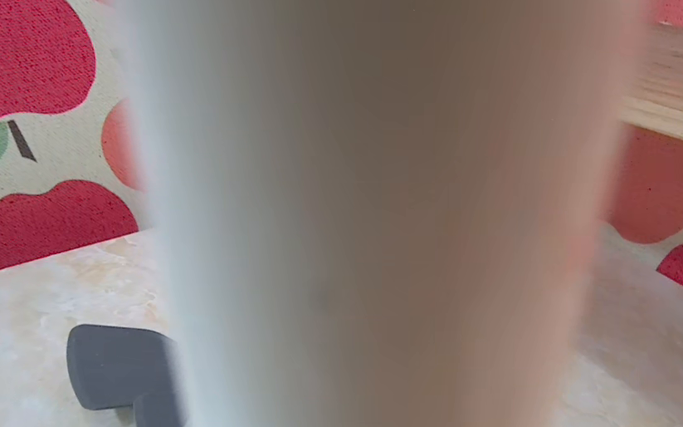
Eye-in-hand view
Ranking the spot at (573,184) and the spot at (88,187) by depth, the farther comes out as the spot at (88,187).
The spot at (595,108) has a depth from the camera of 3 inches.
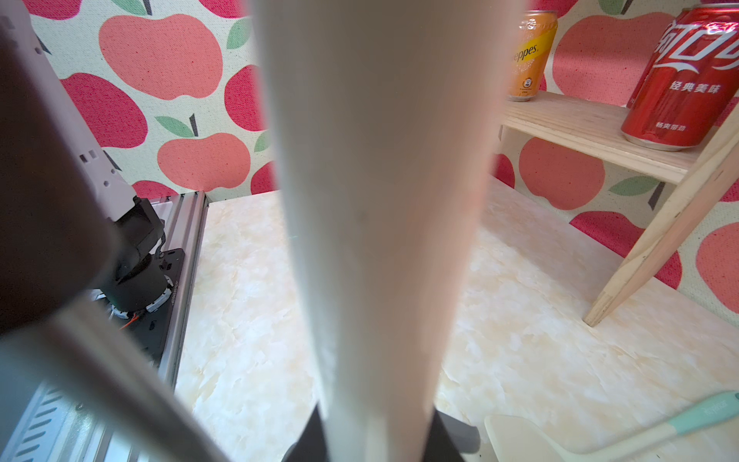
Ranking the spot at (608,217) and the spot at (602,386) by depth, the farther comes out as the spot at (608,217).
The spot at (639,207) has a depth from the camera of 18 inches.
